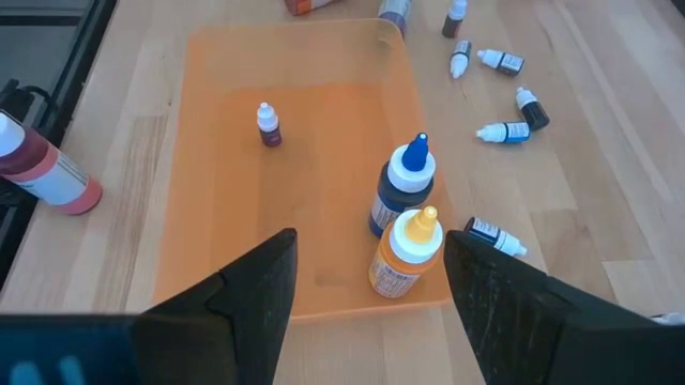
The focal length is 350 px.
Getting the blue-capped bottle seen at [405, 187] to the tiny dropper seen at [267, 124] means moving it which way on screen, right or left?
left
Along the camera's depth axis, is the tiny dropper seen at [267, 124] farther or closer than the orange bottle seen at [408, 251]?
farther
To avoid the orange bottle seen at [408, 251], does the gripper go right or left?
left
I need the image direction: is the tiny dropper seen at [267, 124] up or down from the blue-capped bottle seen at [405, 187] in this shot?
up
